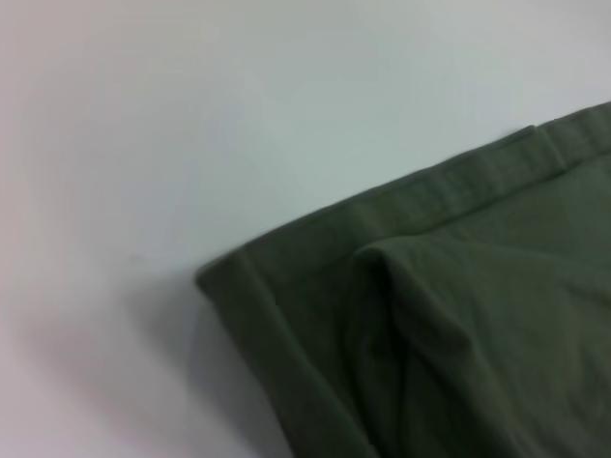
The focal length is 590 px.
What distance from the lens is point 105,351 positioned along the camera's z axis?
19.2cm

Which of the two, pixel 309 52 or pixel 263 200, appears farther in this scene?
pixel 309 52

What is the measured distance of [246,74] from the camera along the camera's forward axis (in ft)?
1.00

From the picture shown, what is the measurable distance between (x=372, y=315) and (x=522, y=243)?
13.3 cm

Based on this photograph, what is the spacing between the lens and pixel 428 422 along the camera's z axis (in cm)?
20.8

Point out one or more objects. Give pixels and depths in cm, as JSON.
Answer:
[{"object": "shirt", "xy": [422, 315], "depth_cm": 21.0}]

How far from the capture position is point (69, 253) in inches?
8.09

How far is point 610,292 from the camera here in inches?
12.15

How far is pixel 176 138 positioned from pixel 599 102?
0.38 m

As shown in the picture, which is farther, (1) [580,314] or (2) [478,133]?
(2) [478,133]

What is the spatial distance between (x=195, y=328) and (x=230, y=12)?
0.20m

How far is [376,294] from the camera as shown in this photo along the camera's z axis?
22.4cm

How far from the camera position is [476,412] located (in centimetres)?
20.1

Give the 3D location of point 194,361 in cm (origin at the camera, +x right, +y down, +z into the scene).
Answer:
(-3.8, 4.6, 20.3)

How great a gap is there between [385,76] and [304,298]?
7.28 inches

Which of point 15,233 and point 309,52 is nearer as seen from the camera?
point 15,233

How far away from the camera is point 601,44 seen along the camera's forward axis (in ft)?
1.87

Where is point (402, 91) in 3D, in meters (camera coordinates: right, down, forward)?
(0.059, -0.085, 0.363)
